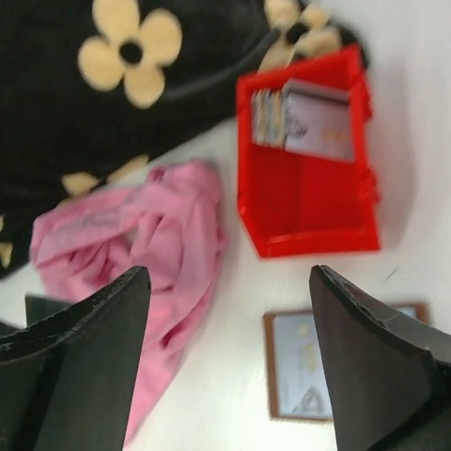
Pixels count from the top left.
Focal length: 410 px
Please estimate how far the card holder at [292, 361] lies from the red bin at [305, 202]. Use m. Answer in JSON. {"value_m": 0.162}
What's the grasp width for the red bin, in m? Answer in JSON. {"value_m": 0.118}
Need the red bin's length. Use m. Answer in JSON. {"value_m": 0.184}
